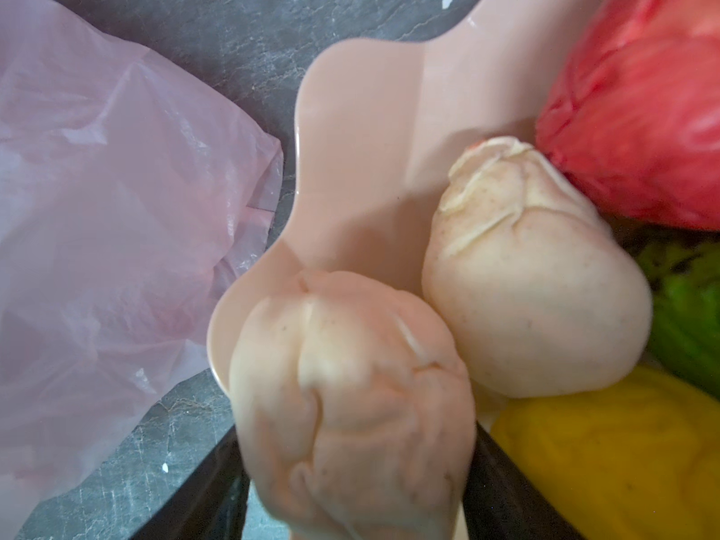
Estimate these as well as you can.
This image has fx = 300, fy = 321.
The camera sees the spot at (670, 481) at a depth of 7 centimetres.
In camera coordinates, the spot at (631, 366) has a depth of 9 centimetres.
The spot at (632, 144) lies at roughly 7 centimetres from the camera.
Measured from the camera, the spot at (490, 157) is 9 centimetres away.
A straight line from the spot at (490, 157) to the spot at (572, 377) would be 6 centimetres long.
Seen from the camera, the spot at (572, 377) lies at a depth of 9 centimetres.
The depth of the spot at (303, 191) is 12 centimetres.
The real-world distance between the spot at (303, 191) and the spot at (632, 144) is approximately 10 centimetres.
